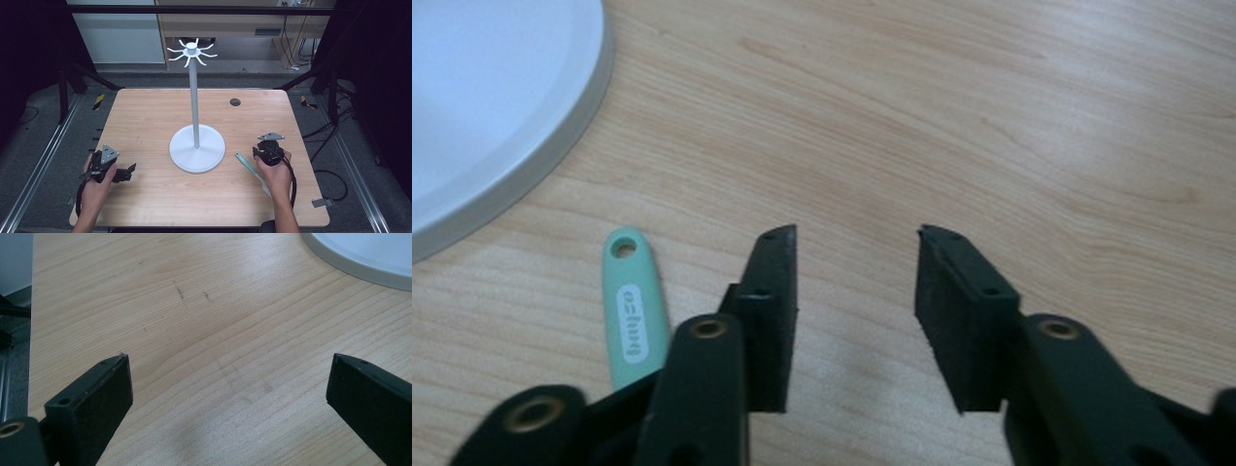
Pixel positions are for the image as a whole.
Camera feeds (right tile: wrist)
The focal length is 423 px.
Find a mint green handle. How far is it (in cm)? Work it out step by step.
Pixel: (635, 312)
Edges: (605, 310), (664, 303)
Apparent size = √((664 - 605)² + (310 - 303)²) = 59 px
True size ≈ 1.7 cm
Depth = focal length × true size / apparent size = 423 × 1.7 / 59 = 12.2 cm
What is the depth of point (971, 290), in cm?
7.6
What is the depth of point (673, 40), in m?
0.19
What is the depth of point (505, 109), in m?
0.15
